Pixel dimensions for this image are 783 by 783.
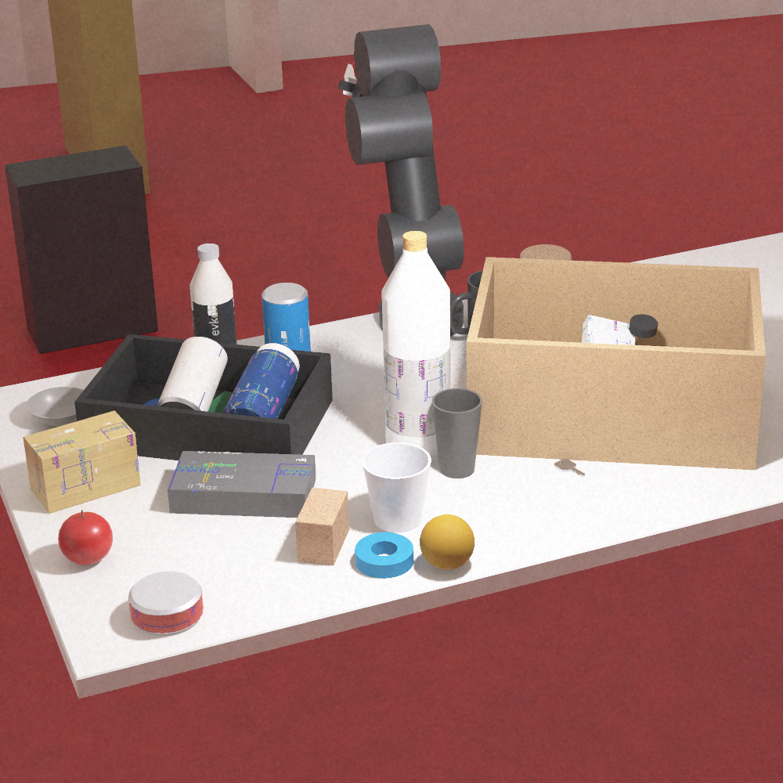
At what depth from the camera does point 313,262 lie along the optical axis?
4.386 m

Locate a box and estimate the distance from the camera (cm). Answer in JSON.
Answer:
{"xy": [241, 484], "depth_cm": 227.4}

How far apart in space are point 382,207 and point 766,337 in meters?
2.122

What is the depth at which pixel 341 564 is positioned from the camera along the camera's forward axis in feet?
7.143

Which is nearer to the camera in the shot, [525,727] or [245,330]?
[525,727]

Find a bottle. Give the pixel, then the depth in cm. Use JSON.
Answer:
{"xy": [212, 298], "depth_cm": 254.5}

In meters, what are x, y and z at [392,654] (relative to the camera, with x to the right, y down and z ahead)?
(0.002, 0.445, 3.021)

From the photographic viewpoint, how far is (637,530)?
2.228 meters

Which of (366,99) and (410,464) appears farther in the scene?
(366,99)

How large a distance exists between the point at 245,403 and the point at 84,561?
32.3 cm

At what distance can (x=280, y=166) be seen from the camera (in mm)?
4936

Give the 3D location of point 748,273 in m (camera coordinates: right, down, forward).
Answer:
(0.495, -0.163, 2.478)

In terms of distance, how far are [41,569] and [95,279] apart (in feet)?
6.082

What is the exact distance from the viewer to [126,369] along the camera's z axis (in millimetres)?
2537

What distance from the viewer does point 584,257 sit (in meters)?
4.375

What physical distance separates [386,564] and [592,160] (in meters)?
2.954

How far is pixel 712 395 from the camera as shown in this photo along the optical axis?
7.544ft

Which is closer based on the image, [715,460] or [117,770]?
[715,460]

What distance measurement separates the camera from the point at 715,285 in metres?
2.494
